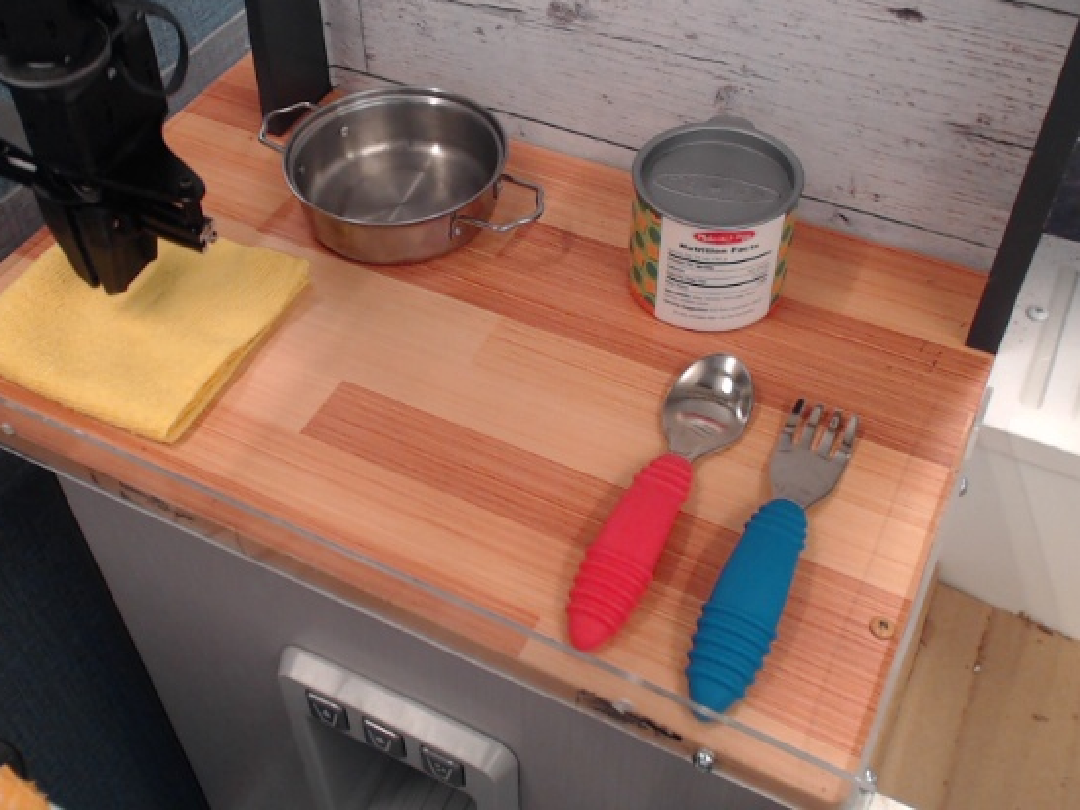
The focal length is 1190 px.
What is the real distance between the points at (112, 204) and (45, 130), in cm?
3.5
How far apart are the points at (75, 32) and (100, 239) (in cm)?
8.9
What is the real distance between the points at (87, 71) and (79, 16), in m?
0.018
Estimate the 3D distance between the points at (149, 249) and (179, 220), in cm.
5.0
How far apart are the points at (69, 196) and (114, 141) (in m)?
0.035
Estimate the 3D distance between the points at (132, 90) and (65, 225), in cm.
6.2
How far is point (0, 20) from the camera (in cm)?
38.3
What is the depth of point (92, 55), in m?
0.400
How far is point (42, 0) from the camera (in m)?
0.377
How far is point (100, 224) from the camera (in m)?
0.444
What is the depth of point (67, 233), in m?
0.460
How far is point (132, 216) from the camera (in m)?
0.448
